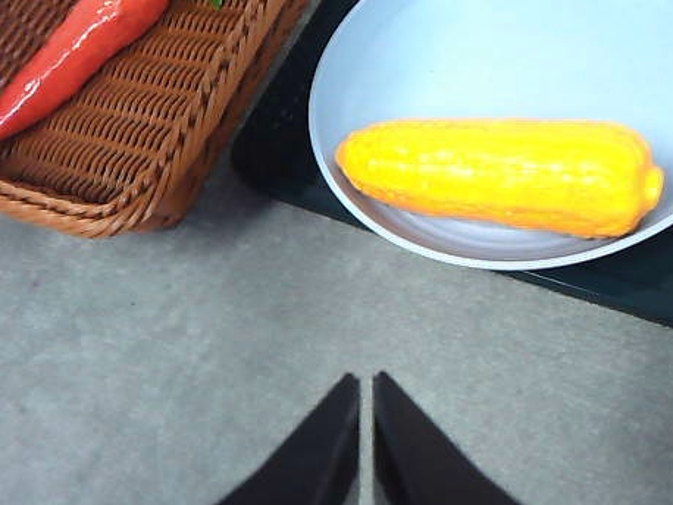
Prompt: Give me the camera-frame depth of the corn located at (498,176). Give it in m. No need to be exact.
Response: About 0.26 m

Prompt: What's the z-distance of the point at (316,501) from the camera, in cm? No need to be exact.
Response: About 8 cm

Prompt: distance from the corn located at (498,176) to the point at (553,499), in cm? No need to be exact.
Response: About 12 cm

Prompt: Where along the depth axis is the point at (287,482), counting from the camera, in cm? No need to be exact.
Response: About 8 cm

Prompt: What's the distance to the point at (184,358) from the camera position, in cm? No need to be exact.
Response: About 32 cm

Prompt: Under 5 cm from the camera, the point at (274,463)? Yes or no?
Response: No

